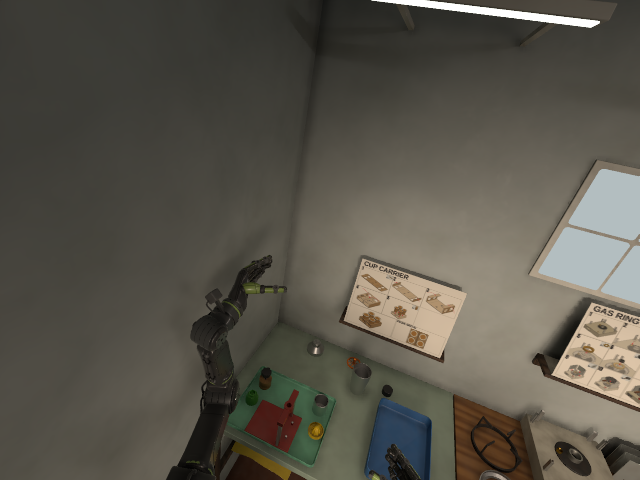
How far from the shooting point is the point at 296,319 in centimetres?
159.8

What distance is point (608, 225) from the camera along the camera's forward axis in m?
0.95

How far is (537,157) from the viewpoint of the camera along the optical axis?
0.96 metres

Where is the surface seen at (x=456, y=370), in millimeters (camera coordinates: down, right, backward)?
(590, 617, -1376)

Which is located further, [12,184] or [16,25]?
[12,184]

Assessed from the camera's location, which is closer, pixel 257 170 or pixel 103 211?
pixel 103 211

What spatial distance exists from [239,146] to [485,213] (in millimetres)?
859

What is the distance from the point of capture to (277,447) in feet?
3.53

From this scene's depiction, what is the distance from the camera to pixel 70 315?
0.51 m

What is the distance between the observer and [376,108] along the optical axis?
3.506ft

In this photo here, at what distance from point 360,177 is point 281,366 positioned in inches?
35.98

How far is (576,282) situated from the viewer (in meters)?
1.04

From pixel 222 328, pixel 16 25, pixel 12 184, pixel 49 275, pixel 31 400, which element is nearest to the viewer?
pixel 16 25

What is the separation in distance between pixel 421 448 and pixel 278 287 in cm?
93.0

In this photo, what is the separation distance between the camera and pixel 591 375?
107.0 centimetres

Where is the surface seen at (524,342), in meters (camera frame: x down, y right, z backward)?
(0.409, 0.815, -1.213)

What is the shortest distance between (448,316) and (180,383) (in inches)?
38.58

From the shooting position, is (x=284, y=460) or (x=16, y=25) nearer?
(x=16, y=25)

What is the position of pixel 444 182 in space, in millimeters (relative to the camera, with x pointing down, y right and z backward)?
(-205, 444, -1085)

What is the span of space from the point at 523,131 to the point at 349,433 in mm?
1229

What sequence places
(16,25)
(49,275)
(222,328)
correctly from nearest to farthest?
1. (16,25)
2. (49,275)
3. (222,328)

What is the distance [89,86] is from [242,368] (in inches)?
48.32

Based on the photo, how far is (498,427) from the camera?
1.31 metres
